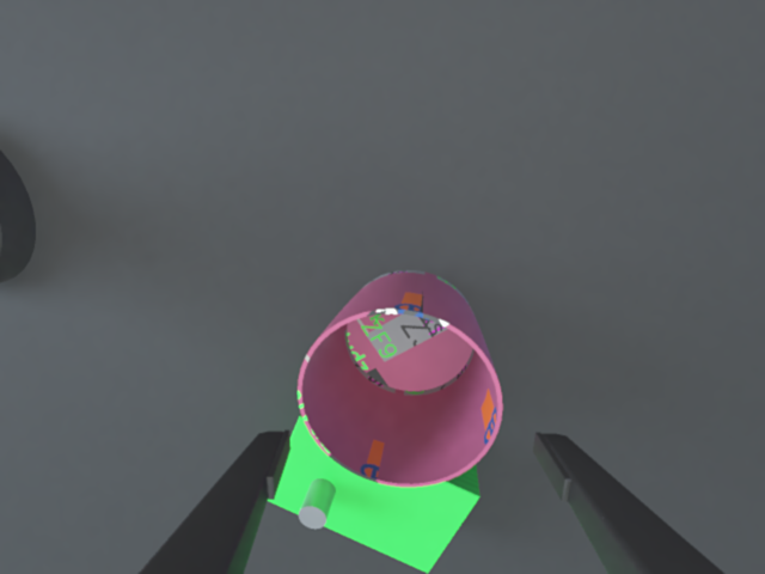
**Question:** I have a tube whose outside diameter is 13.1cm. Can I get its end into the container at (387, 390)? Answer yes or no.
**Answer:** No.

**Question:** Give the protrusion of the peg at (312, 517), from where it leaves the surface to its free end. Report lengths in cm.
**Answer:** 1.6

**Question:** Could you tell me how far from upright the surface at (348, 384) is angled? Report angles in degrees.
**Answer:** 4

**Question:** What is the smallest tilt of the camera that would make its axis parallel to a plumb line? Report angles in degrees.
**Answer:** 19

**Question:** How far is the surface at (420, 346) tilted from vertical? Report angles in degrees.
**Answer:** 90

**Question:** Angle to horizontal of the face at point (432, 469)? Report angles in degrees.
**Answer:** 89

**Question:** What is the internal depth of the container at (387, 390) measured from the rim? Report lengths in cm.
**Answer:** 5.8

